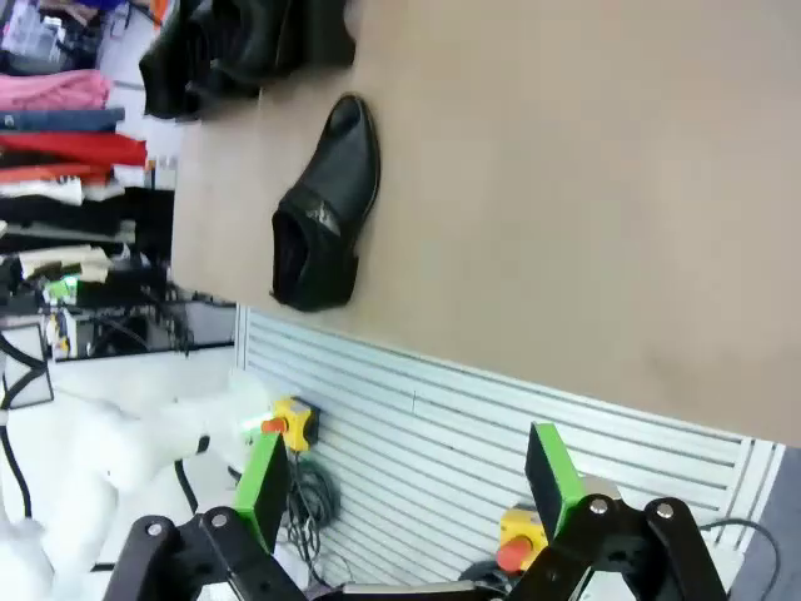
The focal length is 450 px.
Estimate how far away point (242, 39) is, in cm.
46.3
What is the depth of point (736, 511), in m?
0.401
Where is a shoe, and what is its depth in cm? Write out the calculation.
Location: (321, 215)
Edges: (288, 192), (368, 213)
Size in pixels = sqrt((368 - 288)^2 + (213 - 192)^2) = 83 px
True size ≈ 9.9 cm
Distance from the camera = focal length * true size / size in pixels = 450 * 9.9 / 83 = 53.7 cm
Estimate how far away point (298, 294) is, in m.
0.530
